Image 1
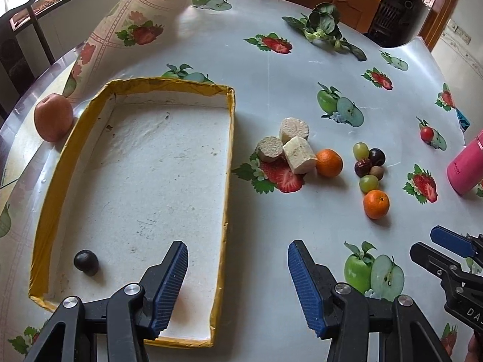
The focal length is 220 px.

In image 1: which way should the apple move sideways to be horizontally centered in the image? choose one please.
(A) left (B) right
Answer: (A) left
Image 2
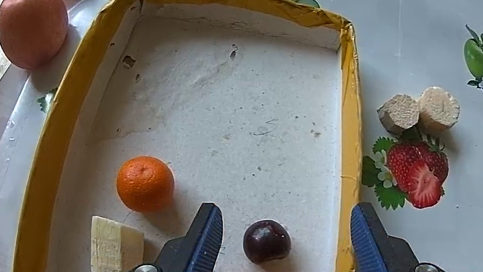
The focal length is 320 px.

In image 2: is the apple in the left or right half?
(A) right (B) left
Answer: (B) left
